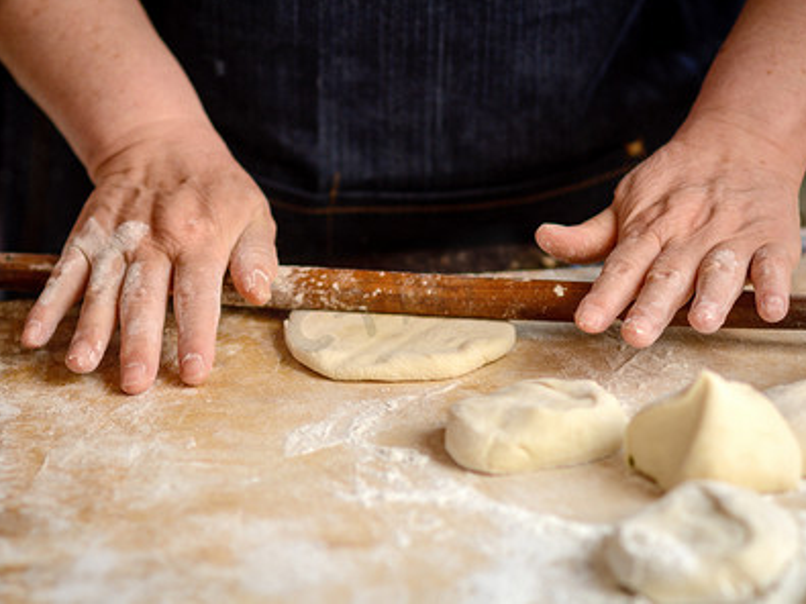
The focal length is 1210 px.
<question>What distance is the dough at 394,345 from the camera at, in millimetres? Reply in plain English.</question>
<answer>Maybe 681 millimeters.</answer>
<question>Camera distance of the spot at pixel 307,86, in millimetres? Reply in plain English.</question>
<answer>Roughly 824 millimeters from the viewpoint.</answer>
<question>depth from camera for the spot at pixel 203,45
Answer in millimetres. Reply in plain English.</question>
<answer>Its depth is about 829 millimeters.</answer>
<question>The spot at pixel 90,321 — depth, in millimetres? Reply in plain English.</question>
<answer>I'd estimate 668 millimeters.</answer>
<question>Say how far the spot at pixel 307,86 is from the dough at 394,345. Answer in millimetres. Reply in plain English.</question>
<answer>About 230 millimeters, straight-line.</answer>
